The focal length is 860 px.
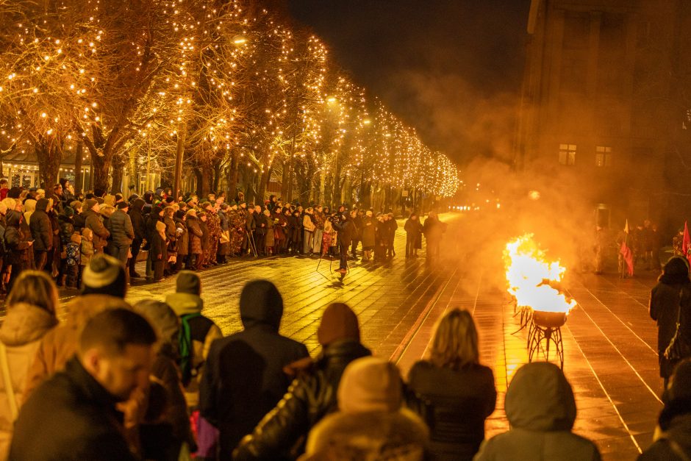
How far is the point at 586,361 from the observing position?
11.8 m

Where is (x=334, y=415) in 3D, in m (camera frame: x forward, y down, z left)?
(2.60, 0.56, 0.03)

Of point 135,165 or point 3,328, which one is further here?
point 135,165

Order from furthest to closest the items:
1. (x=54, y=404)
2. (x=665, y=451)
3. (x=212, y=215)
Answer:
(x=212, y=215) → (x=665, y=451) → (x=54, y=404)

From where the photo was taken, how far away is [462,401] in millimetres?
4535

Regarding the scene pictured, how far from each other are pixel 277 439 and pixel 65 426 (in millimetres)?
1295

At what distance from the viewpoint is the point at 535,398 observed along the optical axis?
3645mm

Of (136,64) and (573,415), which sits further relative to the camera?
(136,64)

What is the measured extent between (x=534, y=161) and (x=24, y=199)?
4507 cm

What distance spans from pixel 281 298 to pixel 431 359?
987 millimetres

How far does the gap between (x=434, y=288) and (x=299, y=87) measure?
73.6ft

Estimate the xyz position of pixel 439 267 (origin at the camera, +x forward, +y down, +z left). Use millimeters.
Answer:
(29391, 1263, -3220)

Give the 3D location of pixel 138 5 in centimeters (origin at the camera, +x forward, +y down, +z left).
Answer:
(2427, -638, 587)

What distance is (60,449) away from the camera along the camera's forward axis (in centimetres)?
265

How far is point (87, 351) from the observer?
2.89 meters

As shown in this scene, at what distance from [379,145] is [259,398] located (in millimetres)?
69443

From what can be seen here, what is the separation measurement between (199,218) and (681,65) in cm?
3314

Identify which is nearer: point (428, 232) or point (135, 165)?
point (428, 232)

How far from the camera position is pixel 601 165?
5703 centimetres

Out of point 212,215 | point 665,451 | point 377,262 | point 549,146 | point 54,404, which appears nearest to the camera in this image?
point 54,404

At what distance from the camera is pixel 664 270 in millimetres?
9430

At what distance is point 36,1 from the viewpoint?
2152 centimetres

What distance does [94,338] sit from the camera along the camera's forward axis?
2.91m
